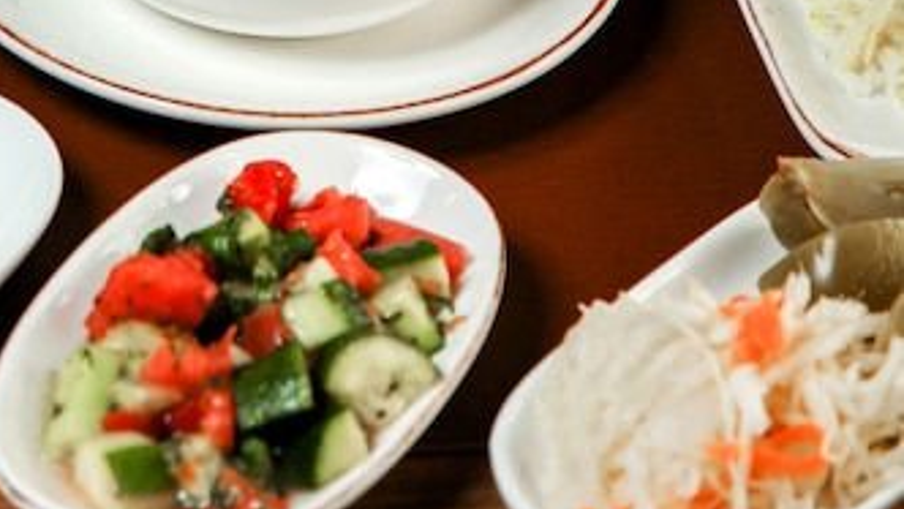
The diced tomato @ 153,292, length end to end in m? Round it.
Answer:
0.03m.
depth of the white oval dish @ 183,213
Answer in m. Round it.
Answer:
0.69m.
